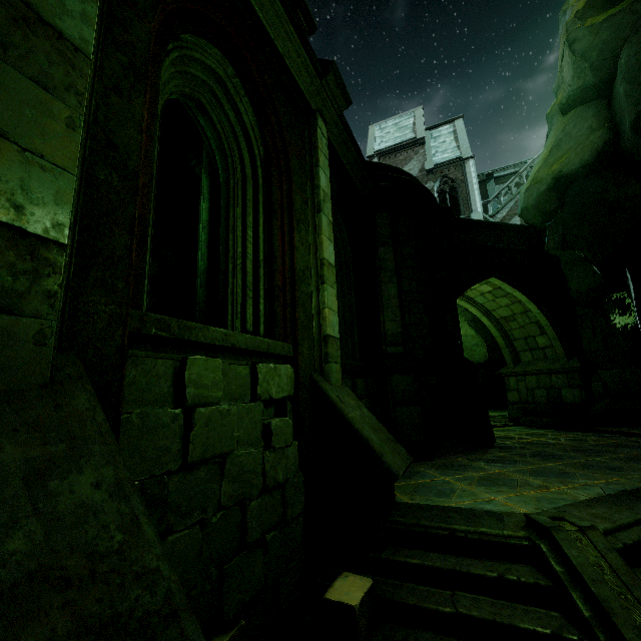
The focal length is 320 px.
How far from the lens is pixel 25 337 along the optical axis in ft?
4.97

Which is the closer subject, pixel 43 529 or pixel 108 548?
pixel 43 529

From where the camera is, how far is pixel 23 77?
1648mm

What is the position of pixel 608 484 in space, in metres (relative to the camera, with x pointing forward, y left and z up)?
(5.09, -4.57, -2.60)

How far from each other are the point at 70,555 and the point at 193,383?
1638 mm

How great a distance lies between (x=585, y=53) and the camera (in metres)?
10.2

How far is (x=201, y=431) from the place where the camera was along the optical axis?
2654mm

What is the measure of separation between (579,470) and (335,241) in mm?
6879

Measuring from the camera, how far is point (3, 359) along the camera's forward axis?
1.43 meters

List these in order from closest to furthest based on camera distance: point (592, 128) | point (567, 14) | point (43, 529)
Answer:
point (43, 529) < point (592, 128) < point (567, 14)

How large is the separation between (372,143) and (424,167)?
640 cm

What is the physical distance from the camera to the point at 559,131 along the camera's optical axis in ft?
38.3

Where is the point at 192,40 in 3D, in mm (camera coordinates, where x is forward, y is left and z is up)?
(3693, 1472, 3226)

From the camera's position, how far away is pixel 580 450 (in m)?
7.60

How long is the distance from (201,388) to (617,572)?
13.4 ft

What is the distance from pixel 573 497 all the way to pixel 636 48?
10.4 meters

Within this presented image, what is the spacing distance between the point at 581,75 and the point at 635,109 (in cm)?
357

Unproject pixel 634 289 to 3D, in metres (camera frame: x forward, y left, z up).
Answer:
(9.81, -9.61, 0.94)

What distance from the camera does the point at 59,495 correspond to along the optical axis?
4.09ft

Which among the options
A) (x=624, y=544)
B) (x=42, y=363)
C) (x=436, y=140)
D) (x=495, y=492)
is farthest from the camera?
(x=436, y=140)

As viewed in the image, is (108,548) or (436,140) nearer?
(108,548)

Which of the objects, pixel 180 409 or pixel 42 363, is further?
pixel 180 409

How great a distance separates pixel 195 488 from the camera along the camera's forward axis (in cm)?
261
